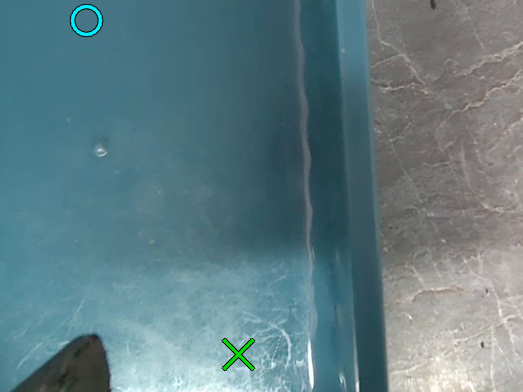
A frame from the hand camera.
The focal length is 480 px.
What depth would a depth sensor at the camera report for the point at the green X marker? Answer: 16.9 cm
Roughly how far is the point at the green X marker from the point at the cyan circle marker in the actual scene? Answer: 11.2 cm
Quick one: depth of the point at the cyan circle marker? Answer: 16.3 cm
